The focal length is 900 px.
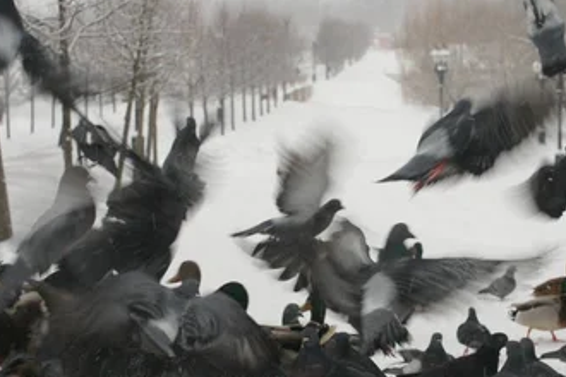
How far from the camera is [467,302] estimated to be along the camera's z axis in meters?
4.80

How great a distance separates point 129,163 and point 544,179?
308 cm

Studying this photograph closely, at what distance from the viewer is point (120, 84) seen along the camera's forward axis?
4579 mm

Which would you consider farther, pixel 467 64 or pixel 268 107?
pixel 268 107

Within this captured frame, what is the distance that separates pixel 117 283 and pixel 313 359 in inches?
49.7

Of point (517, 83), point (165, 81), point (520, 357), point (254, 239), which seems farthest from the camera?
point (165, 81)

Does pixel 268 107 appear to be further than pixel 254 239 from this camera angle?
Yes

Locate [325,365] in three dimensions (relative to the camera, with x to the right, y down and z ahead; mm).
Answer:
(256, 1082, 5434)

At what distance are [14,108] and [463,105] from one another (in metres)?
52.2

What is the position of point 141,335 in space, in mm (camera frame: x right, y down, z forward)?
(-795, 826, 5071)

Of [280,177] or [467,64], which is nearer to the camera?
[280,177]

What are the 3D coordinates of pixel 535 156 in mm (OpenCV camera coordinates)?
(952, -120, 3341)

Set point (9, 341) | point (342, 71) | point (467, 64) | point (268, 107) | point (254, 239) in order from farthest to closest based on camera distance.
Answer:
point (342, 71)
point (268, 107)
point (467, 64)
point (254, 239)
point (9, 341)

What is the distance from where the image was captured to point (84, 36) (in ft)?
46.7

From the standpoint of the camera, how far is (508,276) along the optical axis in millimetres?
4670

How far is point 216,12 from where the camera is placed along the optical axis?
1357 inches

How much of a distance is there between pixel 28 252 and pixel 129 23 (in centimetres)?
1339

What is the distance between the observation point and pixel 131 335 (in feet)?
17.1

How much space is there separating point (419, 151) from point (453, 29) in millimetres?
33230

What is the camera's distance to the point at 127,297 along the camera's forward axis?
16.7 feet

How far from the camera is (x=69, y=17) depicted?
559 inches

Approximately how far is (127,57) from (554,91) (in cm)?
1446

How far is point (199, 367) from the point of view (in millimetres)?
5627
